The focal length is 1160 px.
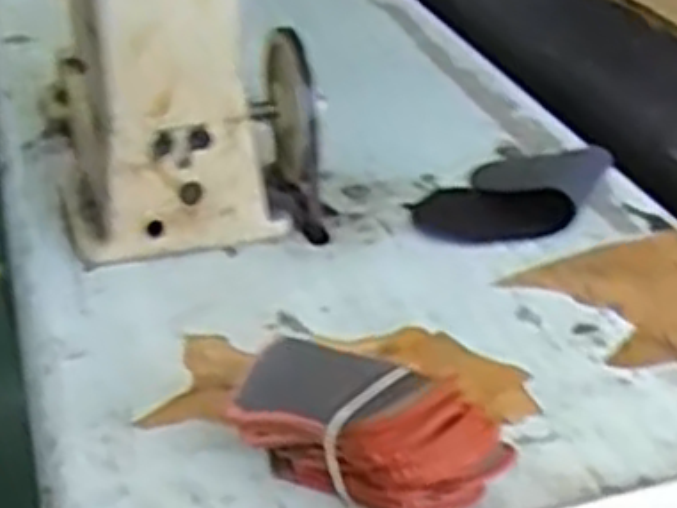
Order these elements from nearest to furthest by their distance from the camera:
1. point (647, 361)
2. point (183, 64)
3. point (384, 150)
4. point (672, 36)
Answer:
point (647, 361) < point (183, 64) < point (384, 150) < point (672, 36)

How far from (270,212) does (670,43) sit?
0.640 metres

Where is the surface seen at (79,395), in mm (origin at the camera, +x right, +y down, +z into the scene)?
(-165, 90, 755)

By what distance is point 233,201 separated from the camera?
910 mm

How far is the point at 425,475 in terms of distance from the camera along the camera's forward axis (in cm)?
59.7

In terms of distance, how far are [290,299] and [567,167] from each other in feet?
1.011

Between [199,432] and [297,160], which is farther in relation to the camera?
[297,160]

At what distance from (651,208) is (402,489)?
1.512 feet

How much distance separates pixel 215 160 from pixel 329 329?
170 millimetres

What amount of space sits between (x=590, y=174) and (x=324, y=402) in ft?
1.479

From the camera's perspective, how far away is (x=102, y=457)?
2.260 ft

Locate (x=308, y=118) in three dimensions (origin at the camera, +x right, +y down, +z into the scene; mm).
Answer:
(-23, -108, 930)

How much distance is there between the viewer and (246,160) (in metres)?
0.901

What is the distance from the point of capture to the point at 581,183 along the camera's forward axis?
983 mm

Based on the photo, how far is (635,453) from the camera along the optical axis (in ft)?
2.249

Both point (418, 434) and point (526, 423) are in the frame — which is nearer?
point (418, 434)

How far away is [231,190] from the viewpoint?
2.975 ft

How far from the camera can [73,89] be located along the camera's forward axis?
1.136 m

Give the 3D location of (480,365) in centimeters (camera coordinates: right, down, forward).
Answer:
(9.6, 7.5, 77.6)

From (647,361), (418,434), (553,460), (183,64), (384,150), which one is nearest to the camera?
(418,434)

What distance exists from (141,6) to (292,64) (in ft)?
0.458

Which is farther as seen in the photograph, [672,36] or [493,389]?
[672,36]

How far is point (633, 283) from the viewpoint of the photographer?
865 mm
